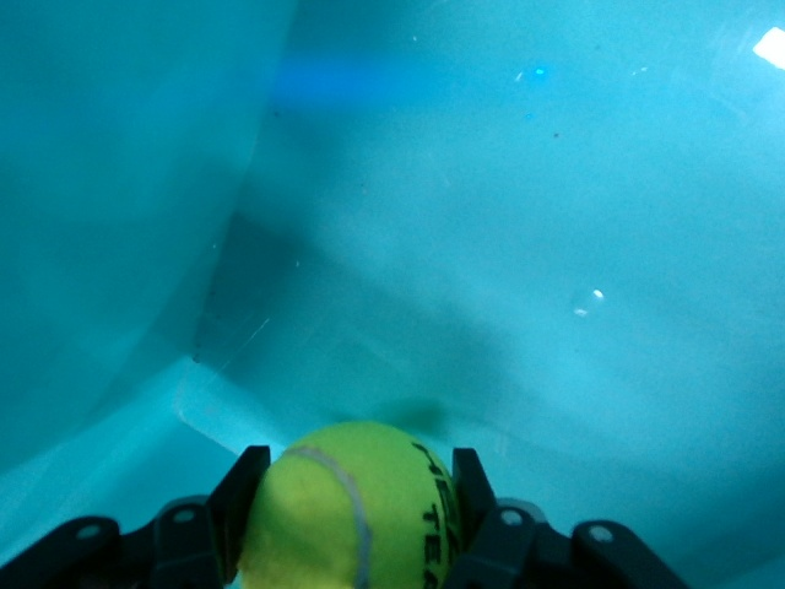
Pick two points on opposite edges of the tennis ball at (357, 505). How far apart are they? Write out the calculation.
Physical span: about 5.6 cm
Opposite edges: (252, 505), (456, 505)
Apparent span = 456 - 252 = 204 px
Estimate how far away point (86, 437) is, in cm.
15.8
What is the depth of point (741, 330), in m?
0.13
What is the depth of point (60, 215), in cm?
9.3
